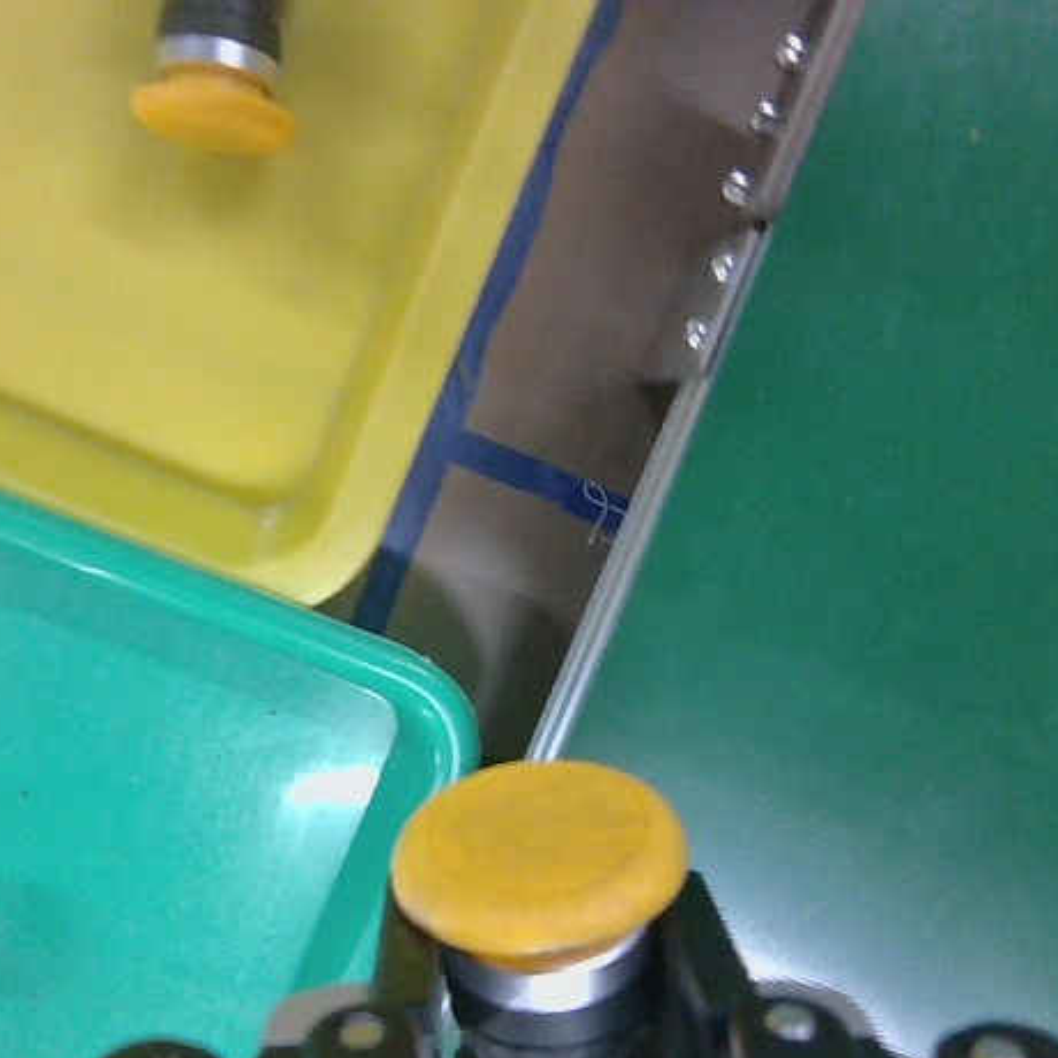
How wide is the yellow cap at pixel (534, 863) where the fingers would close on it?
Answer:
3.8 centimetres
